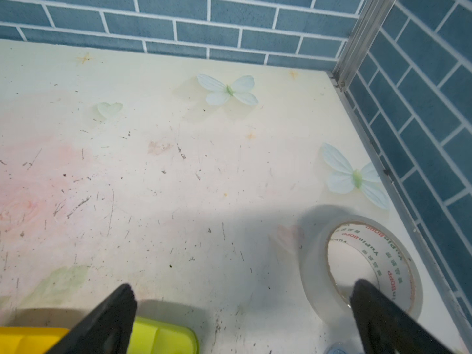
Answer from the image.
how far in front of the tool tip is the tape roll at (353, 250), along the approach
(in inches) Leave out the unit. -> 4.9
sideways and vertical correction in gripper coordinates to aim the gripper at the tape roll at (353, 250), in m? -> right: 0.132, down: 0.108
